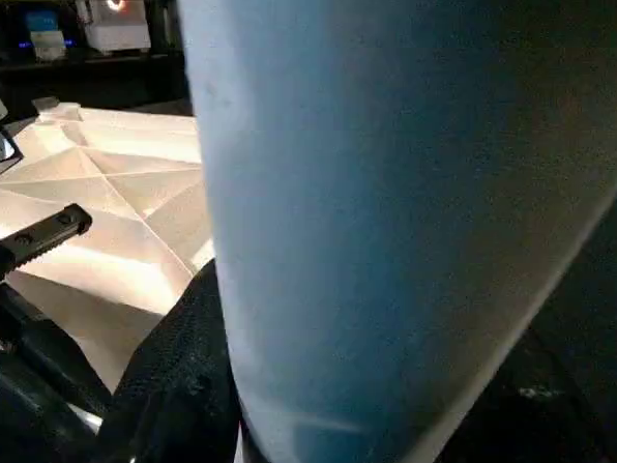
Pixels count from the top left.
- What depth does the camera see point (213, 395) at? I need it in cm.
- 6.8 centimeters
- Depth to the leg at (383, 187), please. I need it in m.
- 0.046 meters
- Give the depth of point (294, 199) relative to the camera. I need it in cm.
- 4.9 centimeters
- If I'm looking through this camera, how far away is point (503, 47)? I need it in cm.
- 3.9 centimeters
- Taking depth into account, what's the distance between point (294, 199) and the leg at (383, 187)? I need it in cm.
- 1.1 centimeters
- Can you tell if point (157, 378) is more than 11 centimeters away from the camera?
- No
